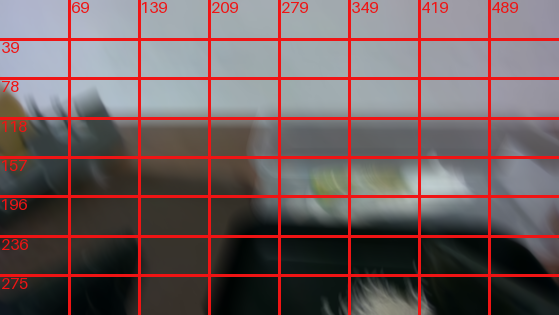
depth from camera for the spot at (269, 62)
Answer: approximately 55.9cm
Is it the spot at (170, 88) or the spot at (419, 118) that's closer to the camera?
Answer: the spot at (419, 118)
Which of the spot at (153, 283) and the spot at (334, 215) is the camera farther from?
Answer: the spot at (334, 215)
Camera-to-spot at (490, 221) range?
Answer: approximately 30.9cm
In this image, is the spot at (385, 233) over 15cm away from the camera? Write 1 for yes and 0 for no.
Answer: 1
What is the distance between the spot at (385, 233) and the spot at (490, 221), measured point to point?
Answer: approximately 12.9cm
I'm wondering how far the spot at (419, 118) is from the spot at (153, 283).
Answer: approximately 35.9cm
